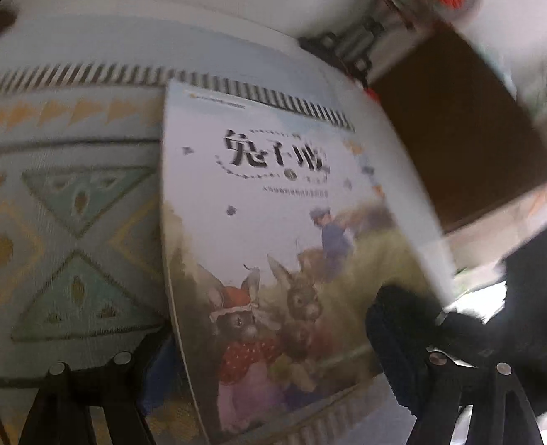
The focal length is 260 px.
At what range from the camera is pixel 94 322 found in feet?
0.308

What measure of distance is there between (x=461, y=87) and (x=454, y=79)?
0.023 m

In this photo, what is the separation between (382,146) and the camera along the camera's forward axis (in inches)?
13.41

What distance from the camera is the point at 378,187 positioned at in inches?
10.98

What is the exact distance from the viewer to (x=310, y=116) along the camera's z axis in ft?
0.851

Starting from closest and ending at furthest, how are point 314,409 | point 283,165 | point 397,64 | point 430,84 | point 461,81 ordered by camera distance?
point 314,409 → point 283,165 → point 461,81 → point 430,84 → point 397,64

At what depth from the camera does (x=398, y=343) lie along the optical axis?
0.249 ft

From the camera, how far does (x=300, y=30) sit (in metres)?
0.342

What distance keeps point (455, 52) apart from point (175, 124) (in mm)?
505

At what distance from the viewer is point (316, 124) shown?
25.9cm

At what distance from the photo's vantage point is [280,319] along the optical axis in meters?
0.130

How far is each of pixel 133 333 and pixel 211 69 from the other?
230 millimetres

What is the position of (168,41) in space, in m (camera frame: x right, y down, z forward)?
(-0.111, -0.191, 0.201)

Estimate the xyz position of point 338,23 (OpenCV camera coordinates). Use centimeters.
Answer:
(10.8, -34.7, 33.1)

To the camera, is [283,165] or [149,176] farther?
[283,165]

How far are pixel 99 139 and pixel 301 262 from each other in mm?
154

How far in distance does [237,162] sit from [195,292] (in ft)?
0.307

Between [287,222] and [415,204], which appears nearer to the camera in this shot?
[287,222]

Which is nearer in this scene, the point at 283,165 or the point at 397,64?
the point at 283,165

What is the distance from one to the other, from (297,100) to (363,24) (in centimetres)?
24.3

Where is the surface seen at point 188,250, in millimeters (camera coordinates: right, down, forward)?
(-44, 14, 126)

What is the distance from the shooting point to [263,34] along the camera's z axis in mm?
305

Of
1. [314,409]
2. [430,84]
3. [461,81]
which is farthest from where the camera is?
[430,84]
